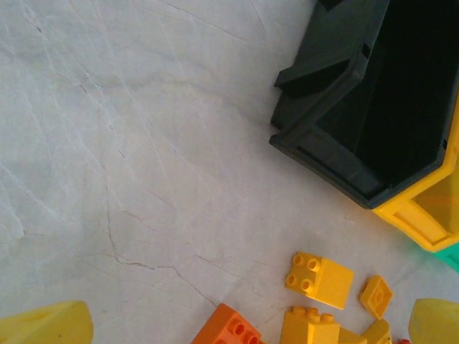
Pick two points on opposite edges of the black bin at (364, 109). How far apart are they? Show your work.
Physical span ≈ 13.8 cm
Edges: (280, 72), (453, 112)
Span in pixels = √((453 − 280)² + (112 − 72)²) = 178 px
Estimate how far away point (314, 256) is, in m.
0.247
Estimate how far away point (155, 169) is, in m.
0.193
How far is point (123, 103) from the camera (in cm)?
18.1
